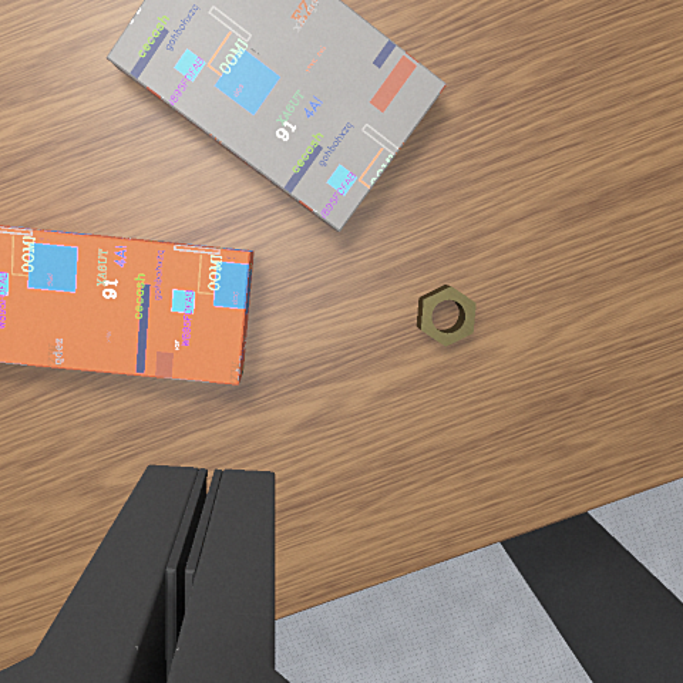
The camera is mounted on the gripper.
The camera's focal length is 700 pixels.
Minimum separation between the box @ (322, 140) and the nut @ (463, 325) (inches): 2.1 inches
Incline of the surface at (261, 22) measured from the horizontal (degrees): 0 deg
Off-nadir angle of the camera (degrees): 9 deg
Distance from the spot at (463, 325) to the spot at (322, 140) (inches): 4.3 inches
